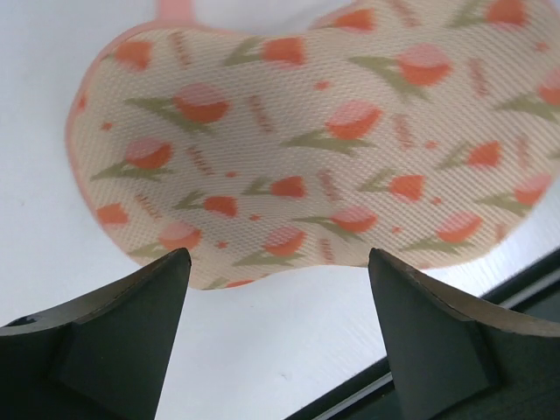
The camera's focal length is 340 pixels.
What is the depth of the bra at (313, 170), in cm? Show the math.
Real span ≈ 13.9 cm
Edge pixels: (313, 24), (313, 265)
Span in the image = 265 − 24 = 241 px
Depth = focal length × real span / span in the image = 340 × 13.9 / 241 = 19.6 cm
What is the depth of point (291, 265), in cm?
22.4
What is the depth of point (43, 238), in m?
0.269
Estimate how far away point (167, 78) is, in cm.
19.0
